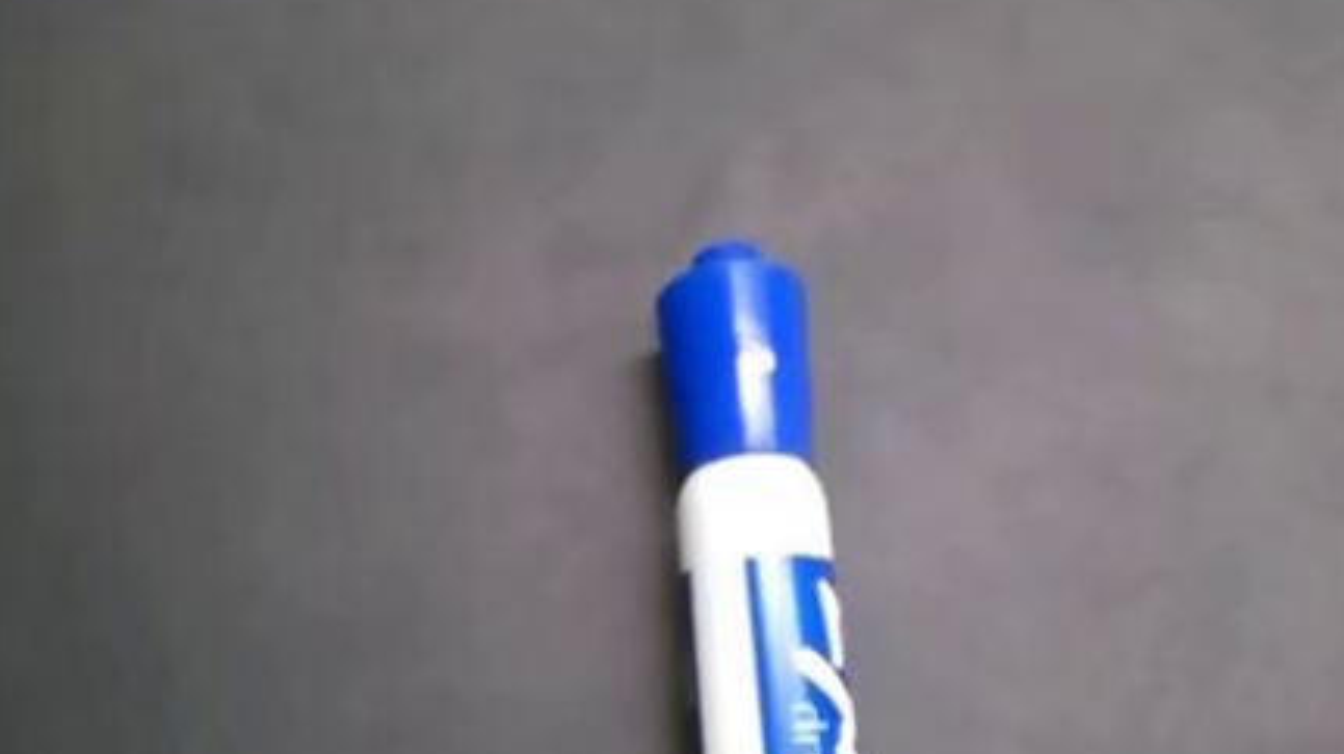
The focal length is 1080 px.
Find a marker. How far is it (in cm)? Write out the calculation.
Position in the image: (778, 718)
Edges: (702, 751), (854, 738)
Span in the image = sqrt((854 - 702)^2 + (751 - 738)^2) = 153 px
True span: about 1.6 cm
Depth = focal length * true span / span in the image = 1080 * 1.6 / 153 = 11.3 cm
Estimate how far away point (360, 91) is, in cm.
15.0
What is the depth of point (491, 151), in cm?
14.6
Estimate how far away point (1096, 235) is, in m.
0.138
